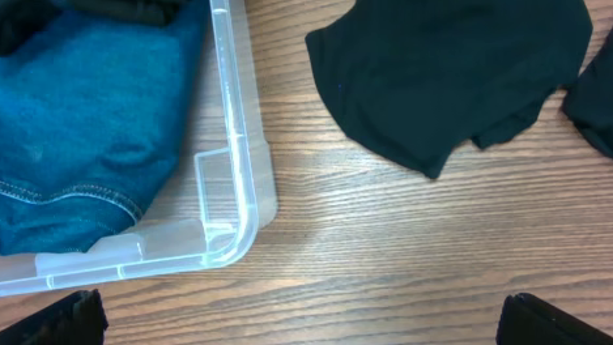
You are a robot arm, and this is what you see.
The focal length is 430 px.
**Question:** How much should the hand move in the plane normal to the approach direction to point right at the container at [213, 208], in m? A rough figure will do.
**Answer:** You'd move 0.08 m left and 0.13 m down.

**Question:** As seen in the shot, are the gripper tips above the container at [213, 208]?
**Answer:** No.

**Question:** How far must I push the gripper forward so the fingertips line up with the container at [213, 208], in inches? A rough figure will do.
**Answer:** The container at [213, 208]: 10 in.

